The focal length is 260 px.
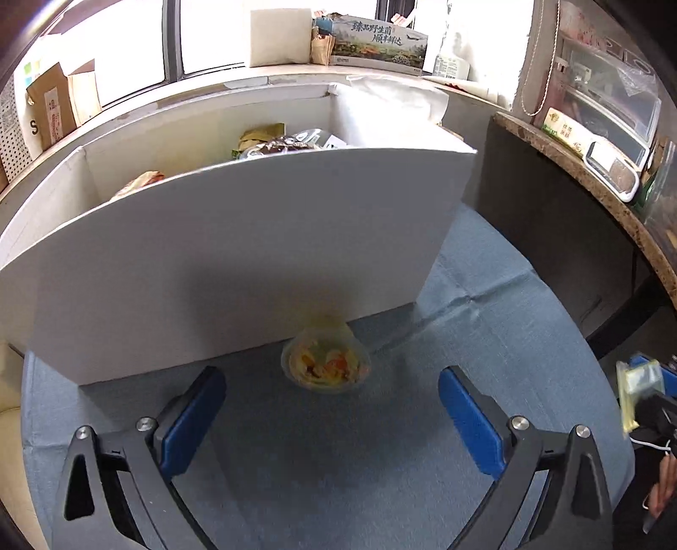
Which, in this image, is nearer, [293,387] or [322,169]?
[322,169]

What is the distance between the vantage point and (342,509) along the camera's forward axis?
104mm

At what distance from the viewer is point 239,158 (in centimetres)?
19.6

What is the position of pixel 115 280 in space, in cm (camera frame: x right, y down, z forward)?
(-8.9, -0.5, 7.9)

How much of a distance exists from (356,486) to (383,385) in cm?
6.5

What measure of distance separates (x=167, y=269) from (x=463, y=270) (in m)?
0.225

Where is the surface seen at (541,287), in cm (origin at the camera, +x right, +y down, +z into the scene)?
(22.3, -0.6, 21.3)

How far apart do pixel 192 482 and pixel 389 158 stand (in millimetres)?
190

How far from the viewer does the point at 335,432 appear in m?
0.132

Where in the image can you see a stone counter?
(593, 178)

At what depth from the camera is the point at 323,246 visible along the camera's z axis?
11.2cm

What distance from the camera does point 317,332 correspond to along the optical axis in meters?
0.159

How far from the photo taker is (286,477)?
0.114m

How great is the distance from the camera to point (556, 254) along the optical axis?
2.293ft

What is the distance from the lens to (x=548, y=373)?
15.5 centimetres

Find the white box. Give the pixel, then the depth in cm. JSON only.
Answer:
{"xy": [237, 262], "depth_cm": 10.1}

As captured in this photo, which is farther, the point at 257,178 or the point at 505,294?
the point at 505,294

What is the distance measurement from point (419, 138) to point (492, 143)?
0.525 metres

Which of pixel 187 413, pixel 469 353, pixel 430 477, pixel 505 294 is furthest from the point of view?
pixel 505 294

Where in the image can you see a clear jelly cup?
(326, 364)
